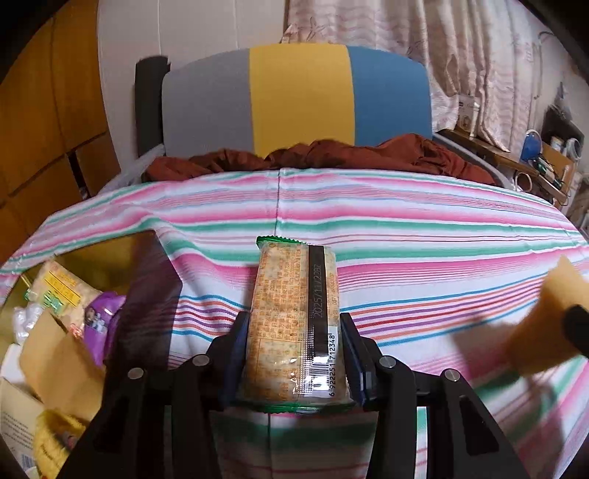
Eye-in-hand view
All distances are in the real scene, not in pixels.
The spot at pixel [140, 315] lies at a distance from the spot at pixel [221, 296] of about 2.3 in.
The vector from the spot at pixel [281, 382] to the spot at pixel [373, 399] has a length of 1.6 in.
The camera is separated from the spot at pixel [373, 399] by 2.5 in.
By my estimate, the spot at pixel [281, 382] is 3.4 in from the camera.
